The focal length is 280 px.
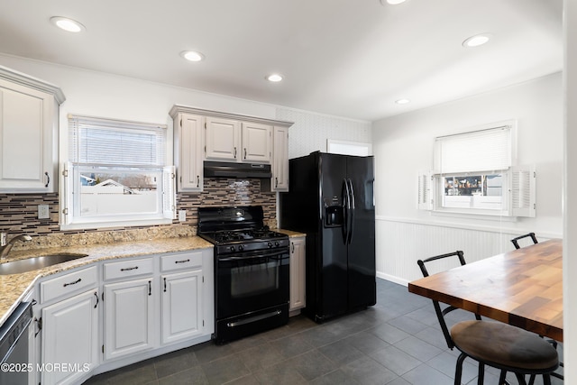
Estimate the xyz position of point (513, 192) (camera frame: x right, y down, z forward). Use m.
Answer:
(2.38, 0.00, 3.01)

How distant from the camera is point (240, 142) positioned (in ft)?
10.0

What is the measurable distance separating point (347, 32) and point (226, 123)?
1.49 metres

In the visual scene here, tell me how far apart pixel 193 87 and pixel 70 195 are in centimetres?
157

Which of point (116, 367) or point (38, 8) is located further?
point (116, 367)

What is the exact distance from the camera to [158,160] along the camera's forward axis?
116 inches

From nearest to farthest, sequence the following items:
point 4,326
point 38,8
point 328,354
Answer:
1. point 4,326
2. point 38,8
3. point 328,354

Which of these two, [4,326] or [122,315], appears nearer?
[4,326]

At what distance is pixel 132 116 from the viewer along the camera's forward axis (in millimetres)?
2814

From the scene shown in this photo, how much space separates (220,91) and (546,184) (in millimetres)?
3506

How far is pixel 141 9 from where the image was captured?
5.81ft

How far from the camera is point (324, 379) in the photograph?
2117mm

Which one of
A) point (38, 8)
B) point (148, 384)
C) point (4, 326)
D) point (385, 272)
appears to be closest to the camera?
point (4, 326)

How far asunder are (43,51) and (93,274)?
1.81 m

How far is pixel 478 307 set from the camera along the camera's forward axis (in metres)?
1.16

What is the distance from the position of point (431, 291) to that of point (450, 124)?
118 inches

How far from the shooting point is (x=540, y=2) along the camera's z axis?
1698 millimetres

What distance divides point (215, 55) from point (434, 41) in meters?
1.73

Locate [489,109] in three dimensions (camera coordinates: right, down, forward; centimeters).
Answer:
(230, -95, 324)

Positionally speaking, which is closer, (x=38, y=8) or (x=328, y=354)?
(x=38, y=8)

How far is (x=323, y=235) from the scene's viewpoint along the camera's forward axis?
9.95ft

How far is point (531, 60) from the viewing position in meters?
2.48

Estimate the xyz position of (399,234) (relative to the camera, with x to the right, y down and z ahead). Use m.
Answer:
(1.64, 0.62, 4.18)
